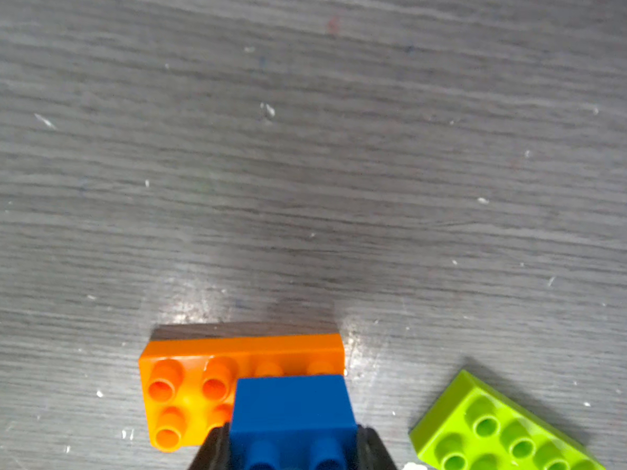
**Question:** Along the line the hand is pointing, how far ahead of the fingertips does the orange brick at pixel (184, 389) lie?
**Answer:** That'd be 0.017 meters.

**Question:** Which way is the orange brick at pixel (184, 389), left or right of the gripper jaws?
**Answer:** Easy: left.

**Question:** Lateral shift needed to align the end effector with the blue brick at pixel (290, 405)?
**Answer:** Best guess: 0.004 meters left.

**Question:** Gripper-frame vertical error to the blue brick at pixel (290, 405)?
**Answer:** Should be 0.010 meters up.

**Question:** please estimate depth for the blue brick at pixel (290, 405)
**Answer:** Maybe 0.094 meters.

